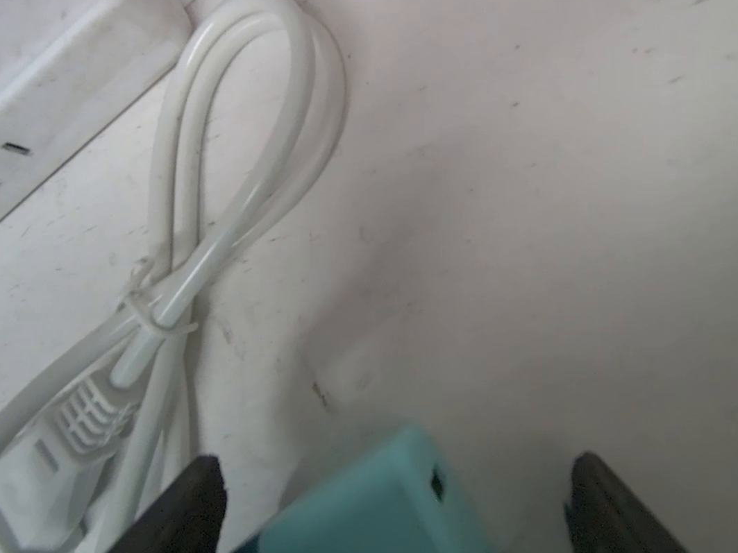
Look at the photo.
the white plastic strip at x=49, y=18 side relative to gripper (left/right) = Left.
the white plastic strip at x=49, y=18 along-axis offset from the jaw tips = 6.0 cm.
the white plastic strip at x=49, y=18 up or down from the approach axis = Up.
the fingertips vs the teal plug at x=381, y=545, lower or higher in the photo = Higher.
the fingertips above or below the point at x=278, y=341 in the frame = Below.
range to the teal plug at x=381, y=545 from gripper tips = 1.3 cm.
